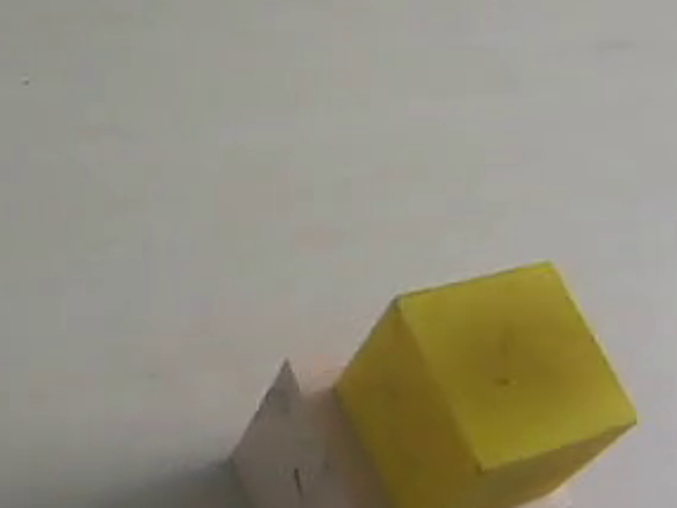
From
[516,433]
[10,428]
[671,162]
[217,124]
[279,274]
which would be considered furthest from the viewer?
[671,162]

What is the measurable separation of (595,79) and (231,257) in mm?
260

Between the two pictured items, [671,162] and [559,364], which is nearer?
[559,364]

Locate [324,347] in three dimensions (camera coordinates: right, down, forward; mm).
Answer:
(-6, 40, 497)

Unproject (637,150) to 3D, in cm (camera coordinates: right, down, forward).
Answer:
(16.3, -5.6, 63.3)

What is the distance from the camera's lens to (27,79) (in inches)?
20.89

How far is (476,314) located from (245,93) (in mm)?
249

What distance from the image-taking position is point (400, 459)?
36.2 centimetres

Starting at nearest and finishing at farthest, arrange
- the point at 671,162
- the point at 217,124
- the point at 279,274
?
the point at 279,274, the point at 217,124, the point at 671,162

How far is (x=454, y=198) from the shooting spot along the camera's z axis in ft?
1.870

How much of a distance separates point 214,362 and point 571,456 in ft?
0.570

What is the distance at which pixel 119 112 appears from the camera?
1.759 ft

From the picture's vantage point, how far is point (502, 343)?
35.0 cm

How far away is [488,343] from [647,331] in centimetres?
23.7

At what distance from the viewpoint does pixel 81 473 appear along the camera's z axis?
433 mm

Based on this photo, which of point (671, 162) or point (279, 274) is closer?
point (279, 274)

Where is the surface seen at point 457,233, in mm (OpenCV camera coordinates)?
(57, -10, 558)

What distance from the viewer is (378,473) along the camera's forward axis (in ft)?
1.232

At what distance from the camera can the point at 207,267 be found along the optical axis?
50.3 cm

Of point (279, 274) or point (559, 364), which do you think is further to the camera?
point (279, 274)

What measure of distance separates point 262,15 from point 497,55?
0.131m

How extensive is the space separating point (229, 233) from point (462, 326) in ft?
0.623

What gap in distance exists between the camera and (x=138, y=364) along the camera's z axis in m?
0.466
